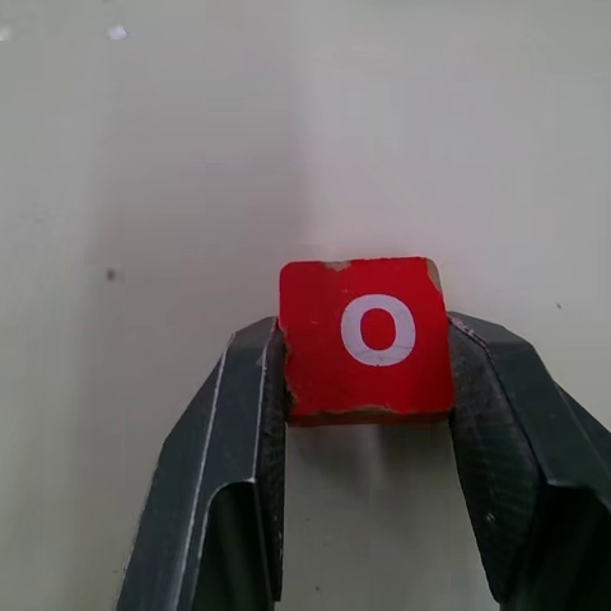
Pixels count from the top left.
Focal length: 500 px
Measure the width of the red block from the image. [m] Digits only.
0.030
camera to the red block distance pls
[m] Digits only.
0.096
